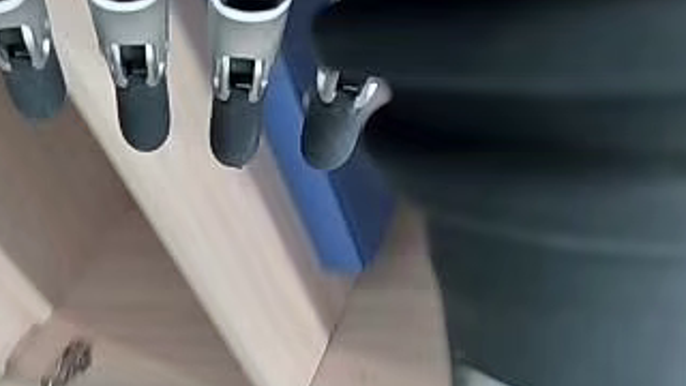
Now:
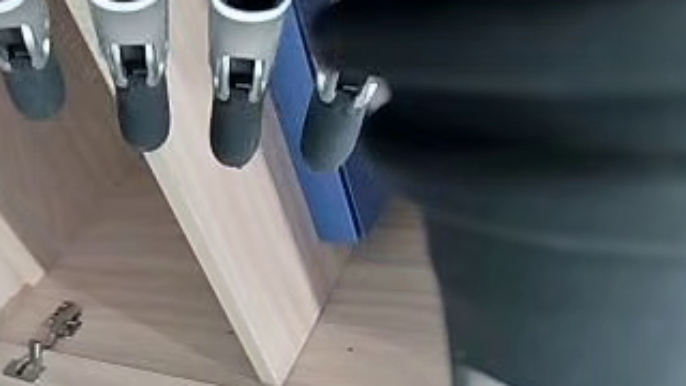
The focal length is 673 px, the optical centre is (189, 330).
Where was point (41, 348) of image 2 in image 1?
out of view
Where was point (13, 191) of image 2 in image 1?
[17, 232]
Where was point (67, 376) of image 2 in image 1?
out of view
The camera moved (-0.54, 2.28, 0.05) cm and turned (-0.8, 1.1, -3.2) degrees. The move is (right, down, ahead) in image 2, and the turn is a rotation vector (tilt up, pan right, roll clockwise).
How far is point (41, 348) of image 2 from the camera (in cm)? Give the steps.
In image 1: out of view, so can't triangulate
Depth by eye ≈ 71.6 cm
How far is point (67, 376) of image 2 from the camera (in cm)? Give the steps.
In image 1: out of view, so can't triangulate
Depth by eye ≈ 68.0 cm
